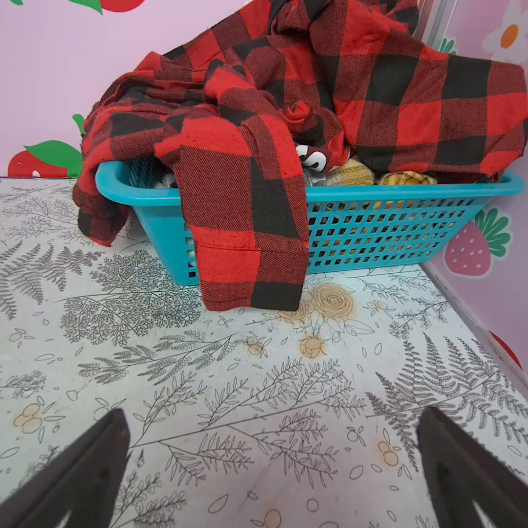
* **Aim at the red-and-black shirt near (381, 92) image vertical direction:** Up.
* **the white block letter near (312, 156) fingertip range:** 237 millimetres.
* **the red-and-black shirt near (381, 92) offset from the gripper tips along pointing direction:** 260 millimetres.
* **sideways offset of the red-and-black shirt near (381, 92) from fingertips:** 108 millimetres right.
